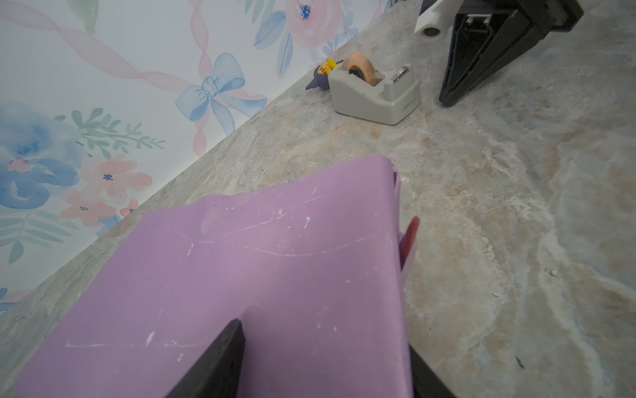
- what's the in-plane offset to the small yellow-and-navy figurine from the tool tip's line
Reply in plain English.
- Approximately 2.0cm right and 10.3cm up.
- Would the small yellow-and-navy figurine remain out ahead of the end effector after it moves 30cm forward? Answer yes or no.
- Yes
